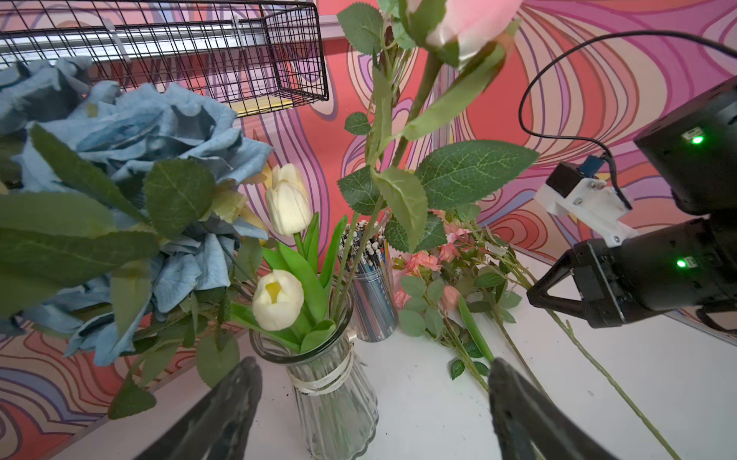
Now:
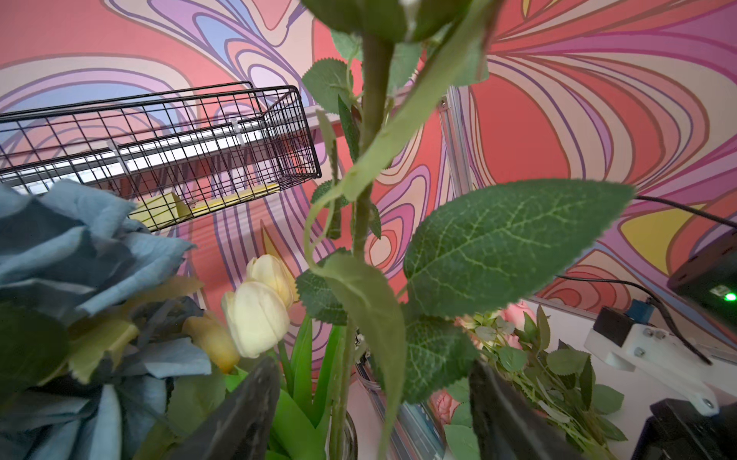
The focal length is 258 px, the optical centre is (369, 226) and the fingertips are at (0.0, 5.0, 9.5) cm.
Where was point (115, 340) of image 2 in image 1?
[238, 202]
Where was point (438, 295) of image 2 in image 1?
[433, 198]
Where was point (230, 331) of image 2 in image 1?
[273, 214]
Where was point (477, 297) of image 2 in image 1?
[455, 199]
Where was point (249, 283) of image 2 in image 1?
[285, 183]
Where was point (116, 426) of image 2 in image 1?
[223, 258]
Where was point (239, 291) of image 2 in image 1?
[280, 187]
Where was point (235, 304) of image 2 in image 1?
[278, 196]
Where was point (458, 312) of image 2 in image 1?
[443, 206]
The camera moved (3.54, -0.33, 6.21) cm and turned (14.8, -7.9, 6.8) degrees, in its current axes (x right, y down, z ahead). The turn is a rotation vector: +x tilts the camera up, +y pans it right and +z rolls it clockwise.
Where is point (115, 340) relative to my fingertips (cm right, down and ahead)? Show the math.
In image 1: (238, 202)
Lens distortion: small
With the camera's turn undone = (238, 202) rotated by (-14.8, 7.9, -6.8) degrees = (280, 282)
Shift in x = 280 - 115 = 165 px
Pixels from centre = 280 - 369 = -89 px
Depth = (focal length × move right - pixels from centre × move ahead) / shift = (258 × 3.54 - (-89) × 6.21) / 165 = (913.32 - (-552.69)) / 165 = 1466.01 / 165 = 8.9 cm
Right of the camera ≈ -8.8 cm
Down from the camera ≈ 3.7 cm
From the fingertips = (right, down, depth) - fingertips = (-8.8, 3.7, 8.9) - (0.0, 5.0, 9.5) = (-8.8, -1.3, -0.6) cm
Between the fingers? no
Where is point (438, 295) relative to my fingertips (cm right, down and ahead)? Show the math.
In image 1: (433, 198)
Lens distortion: small, but non-square pixels can throw off triangulation
Estimated depth ≈ 8.6 cm
Right of the camera = (x - centre x) × depth / focal length = (438 - 369) × 8.6 / 258 = 2.3 cm
Down from the camera = (y - centre y) × depth / focal length = (295 - 226) × 8.6 / 258 = 2.3 cm
From the fingertips = (right, down, depth) - fingertips = (2.3, 2.3, 8.6) - (0.0, 5.0, 9.5) = (2.3, -2.7, -0.9) cm
Between the fingers? no
